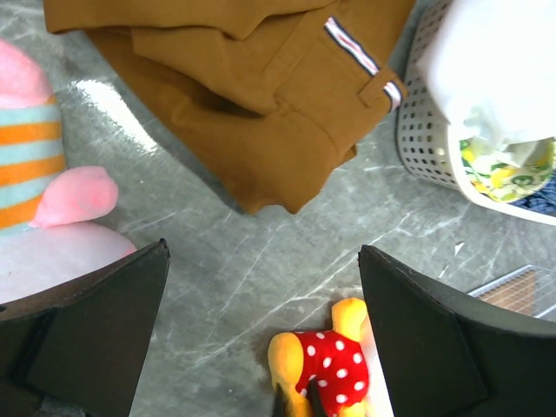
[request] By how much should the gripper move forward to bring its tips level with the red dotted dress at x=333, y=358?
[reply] The along-axis distance from the fingertips to the red dotted dress at x=333, y=358 works out to 1.0 cm.
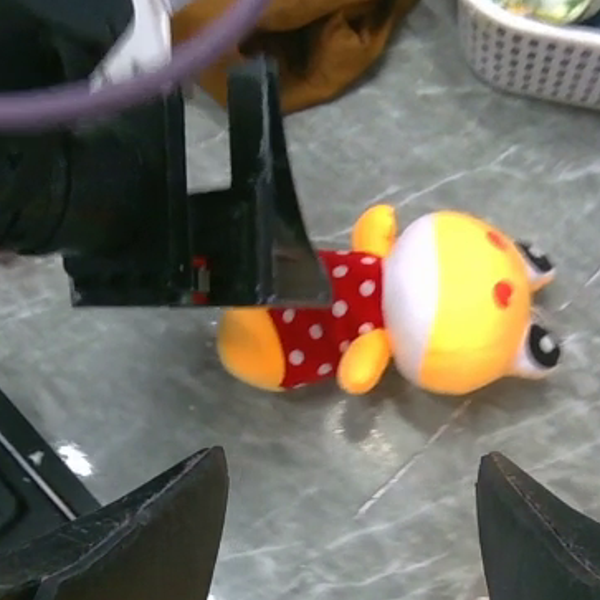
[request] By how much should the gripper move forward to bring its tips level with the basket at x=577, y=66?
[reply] The along-axis distance from the fingertips to the basket at x=577, y=66 works out to 36.7 cm.
